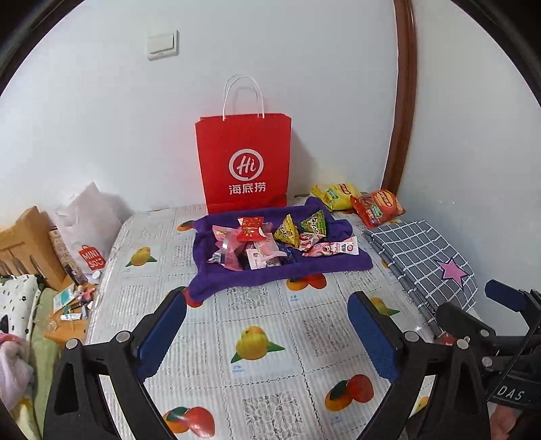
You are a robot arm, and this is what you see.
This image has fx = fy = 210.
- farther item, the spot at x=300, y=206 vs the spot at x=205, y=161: the spot at x=300, y=206
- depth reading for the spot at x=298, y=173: 66.8 centimetres
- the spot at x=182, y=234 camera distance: 52.2 centimetres
